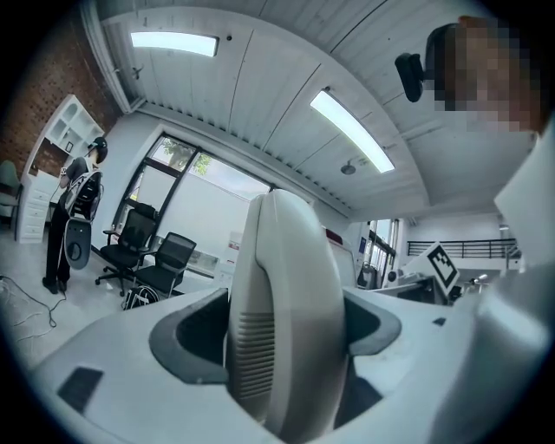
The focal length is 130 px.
* **depth order the spot at [206, 231] vs the spot at [192, 244] - farther:** the spot at [206, 231]
* **the spot at [234, 214] camera depth:** 7.9ft
* **depth diff the spot at [200, 151] - the spot at [169, 261]:** 2.5ft
* **d(the spot at [234, 214], the spot at [386, 222]):** 19.0ft
* **proximity winner the spot at [297, 109] vs the spot at [386, 222]:** the spot at [297, 109]
* **Euclidean distance the spot at [206, 231] to the spot at [200, 151]:** 5.2ft
